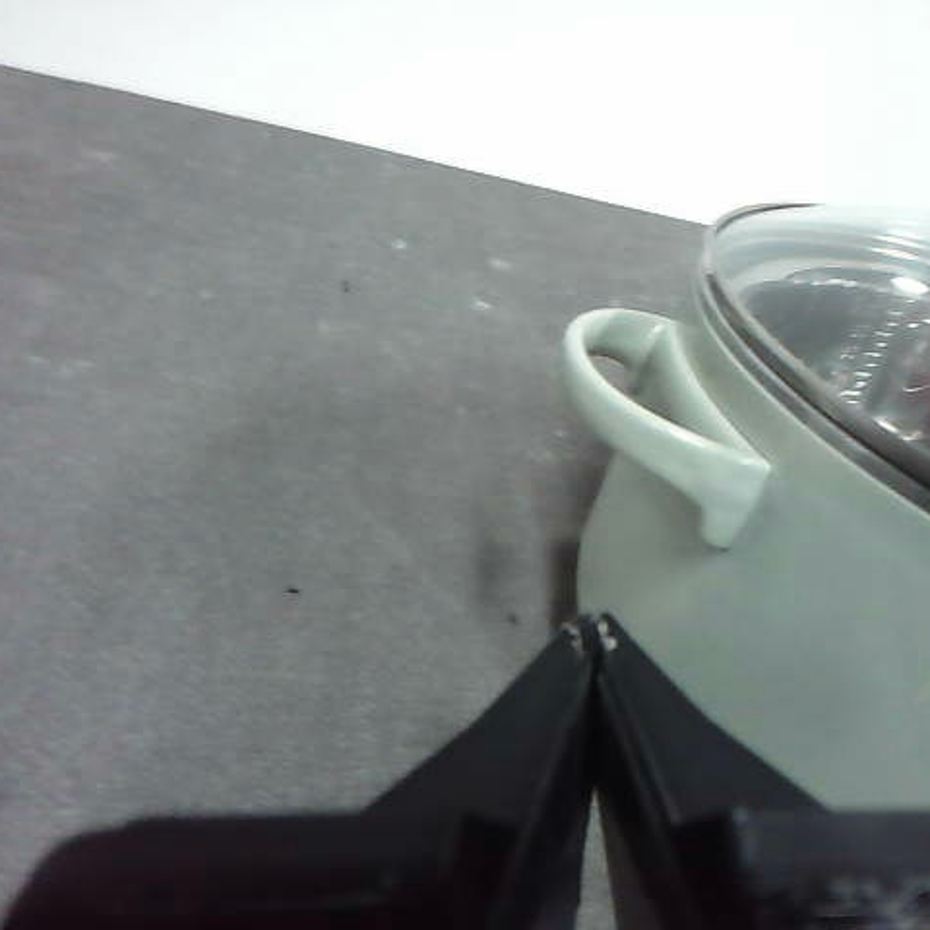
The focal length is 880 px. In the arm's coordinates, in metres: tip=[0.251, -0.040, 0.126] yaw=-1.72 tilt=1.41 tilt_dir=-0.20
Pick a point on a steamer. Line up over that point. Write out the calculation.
Steamer: at (868, 620)
Spot straight below the gripper: below the picture
Error right in the picture: about 0.061 m
Error up in the picture: about 0.037 m
Picture right, in the arm's axes = (cos(yaw), sin(yaw)) = (cos(-1.72), sin(-1.72)) = (-0.149, -0.989)
Picture up, in the arm's axes = (-sin(yaw), cos(yaw)) = (0.989, -0.149)
Move = error right * picture right + error up * picture up = 0.061 * (-0.149, -0.989) + 0.037 * (0.989, -0.149) = (0.028, -0.066) m
Goal = tip + move = (0.251, -0.040) + (0.028, -0.066) = (0.279, -0.106) m
Length of the move = sqrt(0.028^2 + (-0.066)^2) = 0.072 m
Lined up before the move (within 0.02 m)? 0.072 >= 0.02, so no
